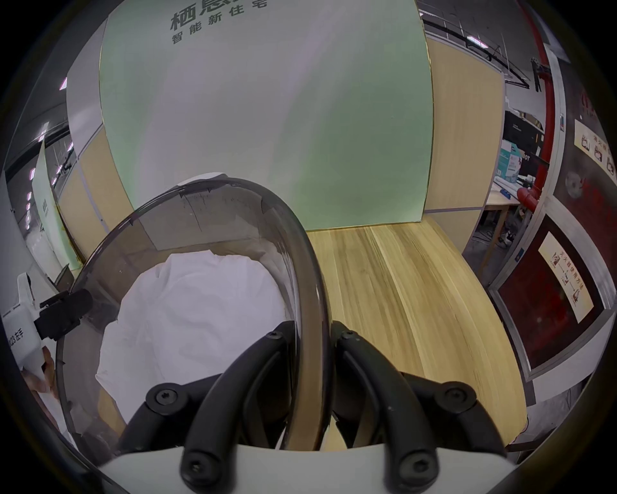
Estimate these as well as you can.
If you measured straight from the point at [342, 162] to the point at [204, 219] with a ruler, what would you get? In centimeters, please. approx. 40.2 cm
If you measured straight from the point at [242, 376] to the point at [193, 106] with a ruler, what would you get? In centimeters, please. approx. 61.3 cm
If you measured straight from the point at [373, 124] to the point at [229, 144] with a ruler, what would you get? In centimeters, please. approx. 40.1 cm
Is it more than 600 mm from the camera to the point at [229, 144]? no
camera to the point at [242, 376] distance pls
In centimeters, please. approx. 5.5 cm
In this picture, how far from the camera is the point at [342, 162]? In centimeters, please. approx. 47.3 cm
